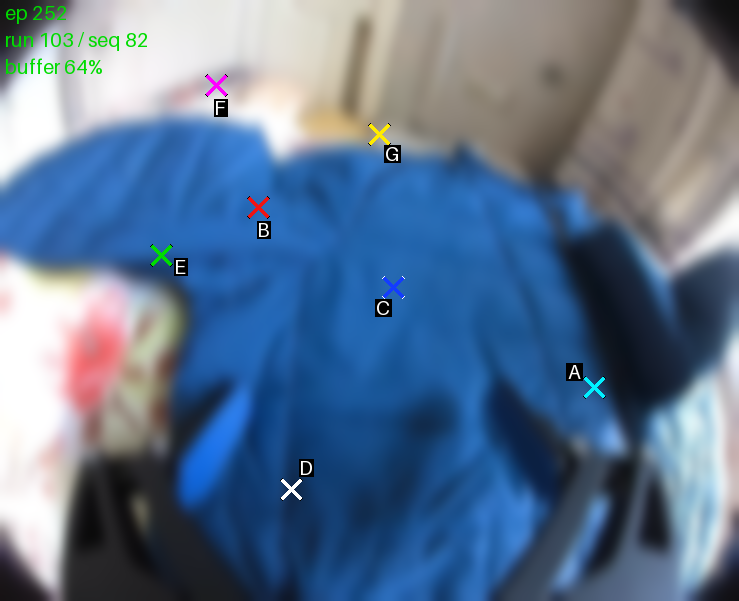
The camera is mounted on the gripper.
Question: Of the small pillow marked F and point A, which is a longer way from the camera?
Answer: The small pillow marked F.

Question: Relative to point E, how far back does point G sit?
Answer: Roughly 0.605 meters.

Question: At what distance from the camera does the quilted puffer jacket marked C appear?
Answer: Roughly 0.144 meters.

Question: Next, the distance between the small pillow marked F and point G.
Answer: Roughly 0.476 meters.

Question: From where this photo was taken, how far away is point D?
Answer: Roughly 0.082 meters.

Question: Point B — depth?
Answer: Roughly 0.143 meters.

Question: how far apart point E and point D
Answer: Roughly 0.110 meters.

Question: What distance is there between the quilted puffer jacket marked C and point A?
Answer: Roughly 0.140 meters.

